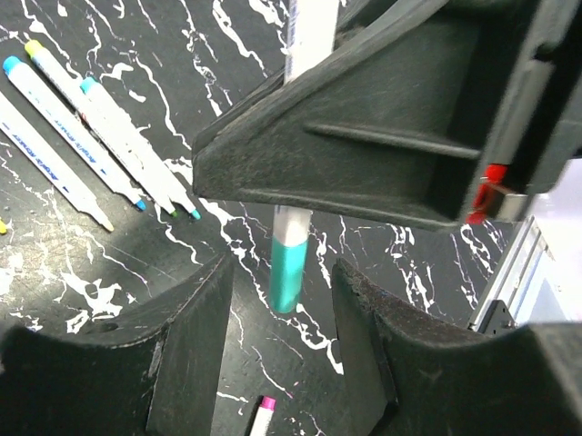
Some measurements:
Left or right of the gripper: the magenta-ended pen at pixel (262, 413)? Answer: left
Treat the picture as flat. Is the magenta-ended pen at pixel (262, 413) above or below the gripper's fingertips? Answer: below
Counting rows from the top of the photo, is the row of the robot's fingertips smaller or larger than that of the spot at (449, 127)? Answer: larger
